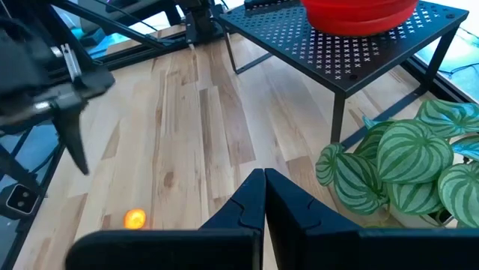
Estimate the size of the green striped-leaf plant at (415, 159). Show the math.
Physical span: about 5.6 cm
Edge pixels: (415, 120), (415, 183)
Span in pixels = 183 - 120 = 63 px
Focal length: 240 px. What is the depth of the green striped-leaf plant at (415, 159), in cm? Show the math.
Distance from the camera = focal length * physical span / span in pixels = 240 * 5.6 / 63 = 21.3 cm
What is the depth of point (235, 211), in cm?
6.6
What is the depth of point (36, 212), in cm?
42.9
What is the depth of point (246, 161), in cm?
40.6
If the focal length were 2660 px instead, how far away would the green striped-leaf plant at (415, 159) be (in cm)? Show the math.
Distance from the camera = focal length * physical span / span in pixels = 2660 * 5.6 / 63 = 236.4 cm
